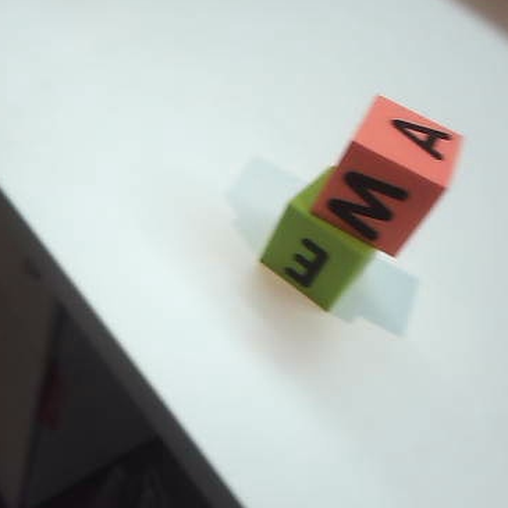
(1) Looking at this picture, how long is the orange block at (x=394, y=171)?
Solution: The longest visible dimension of the orange block at (x=394, y=171) is 6.9 cm.
(2) Does the orange block at (x=394, y=171) fit in 10 cm of space side to side? (yes/no)
Solution: Yes
(3) Which of the orange block at (x=394, y=171) or the green letter block at (x=311, y=252) is the shorter distance from the camera?
Solution: Looking at the orange block at (x=394, y=171) and the green letter block at (x=311, y=252), the camera sits closer to the orange block.
